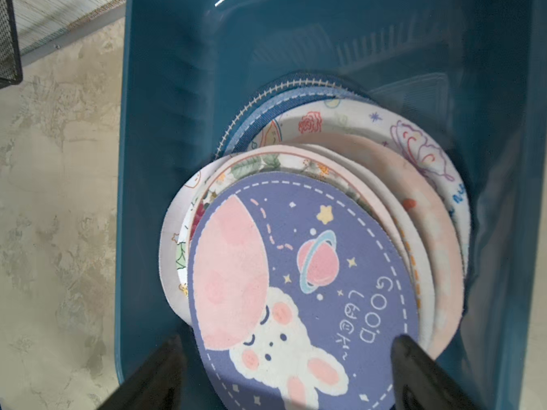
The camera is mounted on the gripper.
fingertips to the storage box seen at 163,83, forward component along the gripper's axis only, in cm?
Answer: 18.7
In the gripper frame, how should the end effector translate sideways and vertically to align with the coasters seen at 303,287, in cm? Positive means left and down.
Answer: (-1.0, 4.2)
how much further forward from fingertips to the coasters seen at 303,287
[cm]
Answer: 7.6
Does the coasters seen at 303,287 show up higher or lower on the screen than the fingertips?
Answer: higher
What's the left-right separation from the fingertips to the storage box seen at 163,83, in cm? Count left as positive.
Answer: 10.8
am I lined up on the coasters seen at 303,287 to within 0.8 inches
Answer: no
